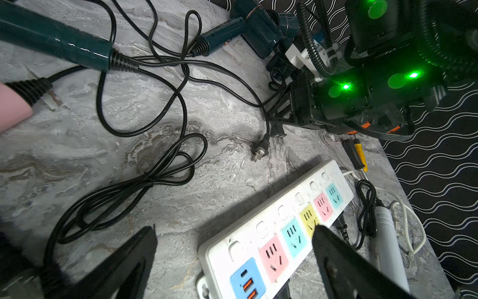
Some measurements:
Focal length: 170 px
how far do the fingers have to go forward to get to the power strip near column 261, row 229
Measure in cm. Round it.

7 cm

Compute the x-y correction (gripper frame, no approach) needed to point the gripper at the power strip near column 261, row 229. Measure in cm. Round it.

3 cm right and 9 cm down

